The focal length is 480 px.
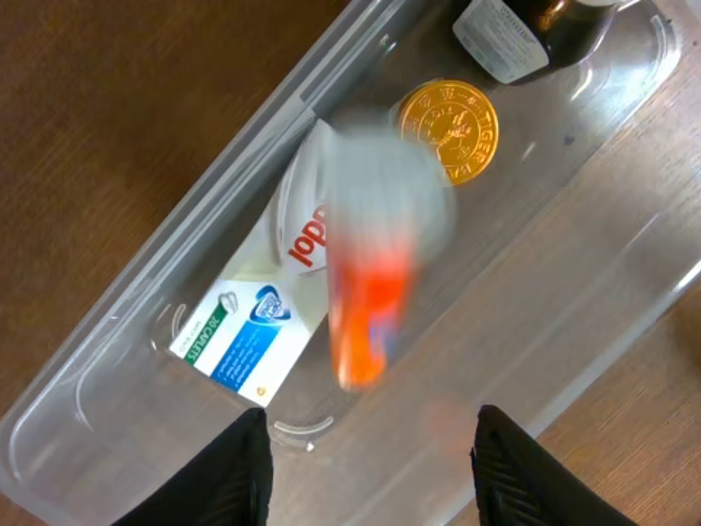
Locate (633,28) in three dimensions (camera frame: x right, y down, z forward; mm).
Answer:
(139, -115, 224)

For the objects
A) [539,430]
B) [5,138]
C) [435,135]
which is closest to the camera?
[435,135]

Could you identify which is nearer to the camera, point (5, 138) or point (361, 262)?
point (361, 262)

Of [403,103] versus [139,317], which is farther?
[139,317]

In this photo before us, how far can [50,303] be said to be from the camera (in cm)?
24.1

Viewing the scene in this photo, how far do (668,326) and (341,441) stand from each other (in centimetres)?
19.7

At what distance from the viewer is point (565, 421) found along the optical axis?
0.884 feet

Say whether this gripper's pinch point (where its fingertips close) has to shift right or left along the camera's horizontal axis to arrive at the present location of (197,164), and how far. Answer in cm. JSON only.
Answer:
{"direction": "left", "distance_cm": 7.6}

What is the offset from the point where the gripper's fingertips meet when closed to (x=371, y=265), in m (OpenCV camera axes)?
(0.004, -0.033, 0.082)

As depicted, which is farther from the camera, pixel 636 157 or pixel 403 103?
pixel 636 157

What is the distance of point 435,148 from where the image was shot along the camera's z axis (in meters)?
0.17

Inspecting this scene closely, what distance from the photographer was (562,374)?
0.862ft

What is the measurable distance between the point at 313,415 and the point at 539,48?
20.4 cm

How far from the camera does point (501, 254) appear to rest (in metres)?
0.24

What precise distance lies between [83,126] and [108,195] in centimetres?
3.2

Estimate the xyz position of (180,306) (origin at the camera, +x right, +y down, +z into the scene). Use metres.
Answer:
(-0.085, 0.022, 0.243)

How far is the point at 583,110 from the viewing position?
0.23 metres

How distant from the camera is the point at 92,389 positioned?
9.85 inches

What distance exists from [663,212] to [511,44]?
145mm

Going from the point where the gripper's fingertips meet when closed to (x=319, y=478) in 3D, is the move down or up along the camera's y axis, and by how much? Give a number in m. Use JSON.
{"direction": "down", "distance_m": 0.088}

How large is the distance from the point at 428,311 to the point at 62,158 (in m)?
0.19

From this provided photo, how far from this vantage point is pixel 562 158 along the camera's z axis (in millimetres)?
236

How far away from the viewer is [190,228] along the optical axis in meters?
0.23

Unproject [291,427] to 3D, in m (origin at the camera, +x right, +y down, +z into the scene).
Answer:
(-0.032, 0.089, 0.260)

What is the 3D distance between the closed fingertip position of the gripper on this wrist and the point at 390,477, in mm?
198

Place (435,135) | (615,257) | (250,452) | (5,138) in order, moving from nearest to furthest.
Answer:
(250,452) → (435,135) → (5,138) → (615,257)

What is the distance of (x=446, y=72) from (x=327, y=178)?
0.282ft
